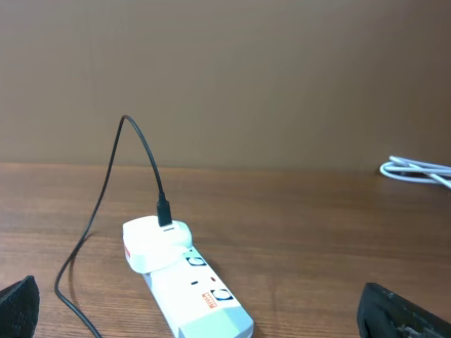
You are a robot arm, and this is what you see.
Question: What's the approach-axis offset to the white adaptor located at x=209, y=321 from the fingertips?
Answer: 13.6 centimeters

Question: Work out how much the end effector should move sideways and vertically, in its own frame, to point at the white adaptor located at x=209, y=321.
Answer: right: 0.8 centimeters, down: 16.0 centimeters

